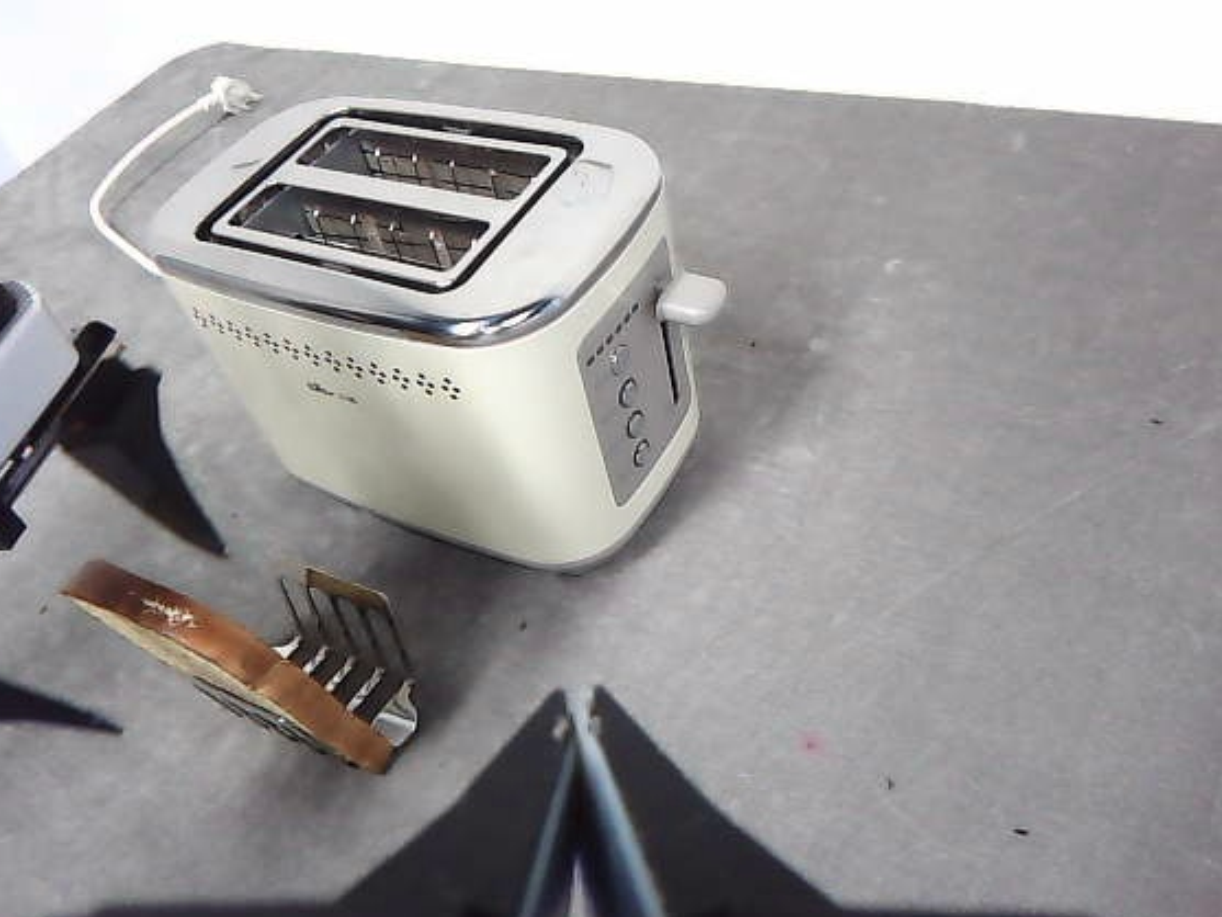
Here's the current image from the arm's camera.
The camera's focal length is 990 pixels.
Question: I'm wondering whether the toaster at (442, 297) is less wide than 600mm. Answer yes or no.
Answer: yes

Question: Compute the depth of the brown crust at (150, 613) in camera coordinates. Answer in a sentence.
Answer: From where the picture was taken, the brown crust at (150, 613) is about 363mm away.

